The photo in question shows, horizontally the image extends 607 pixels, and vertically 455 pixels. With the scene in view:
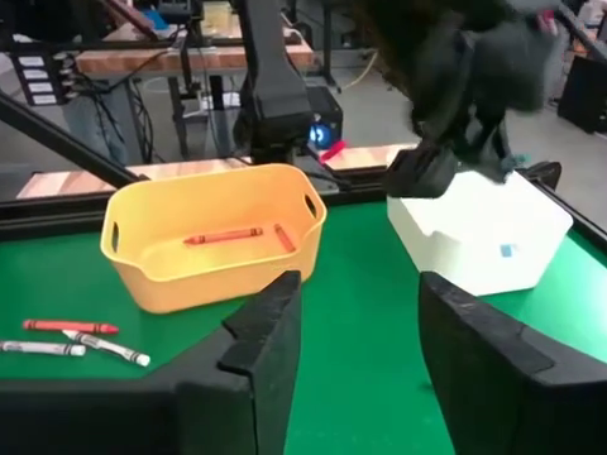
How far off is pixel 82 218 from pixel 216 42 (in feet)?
3.778

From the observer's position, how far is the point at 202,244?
0.486 meters

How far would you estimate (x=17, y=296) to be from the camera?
0.429 metres

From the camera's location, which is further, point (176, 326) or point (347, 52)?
point (347, 52)

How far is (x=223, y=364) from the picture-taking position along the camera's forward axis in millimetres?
62

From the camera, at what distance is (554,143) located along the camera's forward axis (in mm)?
2774

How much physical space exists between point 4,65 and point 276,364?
2.020m

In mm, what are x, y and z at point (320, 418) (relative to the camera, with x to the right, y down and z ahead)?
(13, 143, 307)

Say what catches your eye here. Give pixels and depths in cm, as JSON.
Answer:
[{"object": "red-orange crayon", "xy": [226, 236], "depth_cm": 49.3}]

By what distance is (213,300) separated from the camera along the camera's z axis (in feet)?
1.318

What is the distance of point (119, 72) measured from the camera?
1.398m

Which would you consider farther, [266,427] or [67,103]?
[67,103]

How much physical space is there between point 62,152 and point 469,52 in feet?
1.429

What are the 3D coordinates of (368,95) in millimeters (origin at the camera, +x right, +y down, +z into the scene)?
(599, -1209, 3711)

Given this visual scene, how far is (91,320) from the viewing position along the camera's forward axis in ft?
1.303

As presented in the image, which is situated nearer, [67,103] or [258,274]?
[258,274]

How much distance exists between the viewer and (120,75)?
1.406 meters

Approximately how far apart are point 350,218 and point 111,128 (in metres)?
1.375
